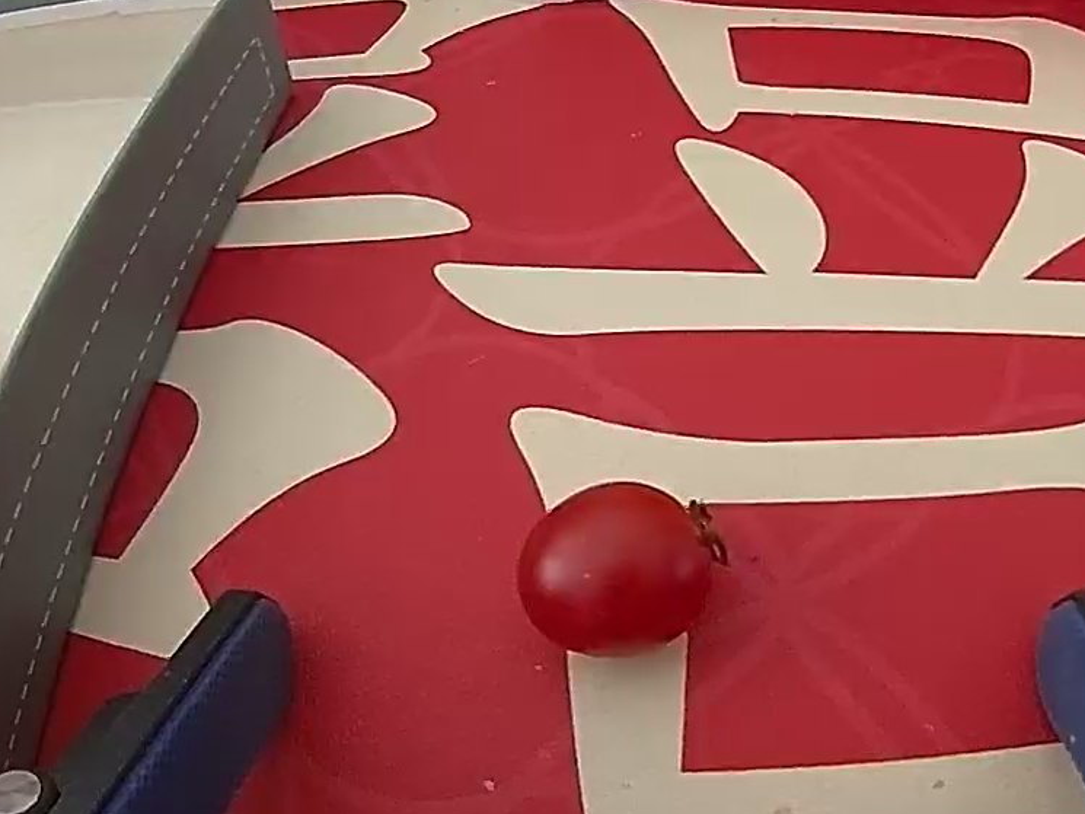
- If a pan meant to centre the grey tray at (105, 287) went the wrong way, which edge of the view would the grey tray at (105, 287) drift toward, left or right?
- Left
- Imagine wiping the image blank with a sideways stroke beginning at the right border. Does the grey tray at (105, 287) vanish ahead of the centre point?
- No
